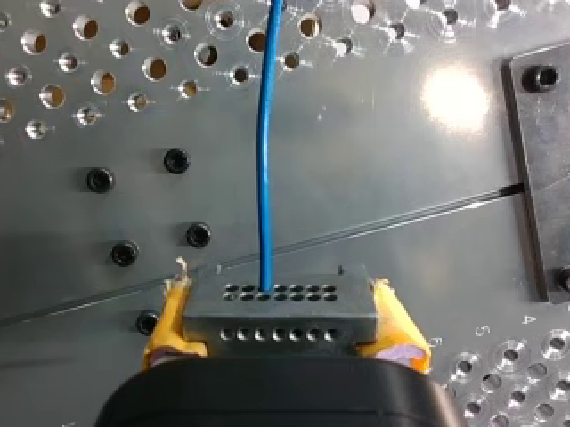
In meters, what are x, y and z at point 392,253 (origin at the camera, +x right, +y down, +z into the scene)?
(0.044, 0.016, 0.219)

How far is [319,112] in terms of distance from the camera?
0.207m

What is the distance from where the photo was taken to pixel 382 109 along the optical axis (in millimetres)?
208

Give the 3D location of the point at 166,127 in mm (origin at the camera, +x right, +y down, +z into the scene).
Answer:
(-45, -33, 205)

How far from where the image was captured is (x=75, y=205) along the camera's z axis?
209 mm

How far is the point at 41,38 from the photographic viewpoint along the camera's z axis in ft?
0.650

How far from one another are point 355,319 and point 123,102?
0.444 feet

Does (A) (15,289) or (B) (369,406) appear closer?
(B) (369,406)

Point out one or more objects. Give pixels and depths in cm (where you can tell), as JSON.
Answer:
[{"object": "grey connector", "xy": [280, 303], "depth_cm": 11.5}, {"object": "blue cable", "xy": [264, 132]}]

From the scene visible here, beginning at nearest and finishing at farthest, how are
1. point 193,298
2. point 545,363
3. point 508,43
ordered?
1. point 193,298
2. point 508,43
3. point 545,363

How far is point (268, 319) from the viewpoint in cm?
11.1

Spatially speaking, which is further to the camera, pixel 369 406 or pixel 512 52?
pixel 512 52

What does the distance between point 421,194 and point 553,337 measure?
0.279 feet

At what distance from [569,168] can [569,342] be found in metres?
0.075

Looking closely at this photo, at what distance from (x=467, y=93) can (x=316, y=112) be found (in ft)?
0.191

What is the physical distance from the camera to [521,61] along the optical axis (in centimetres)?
20.4

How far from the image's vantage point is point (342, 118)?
208 millimetres

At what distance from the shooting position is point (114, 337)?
220 millimetres
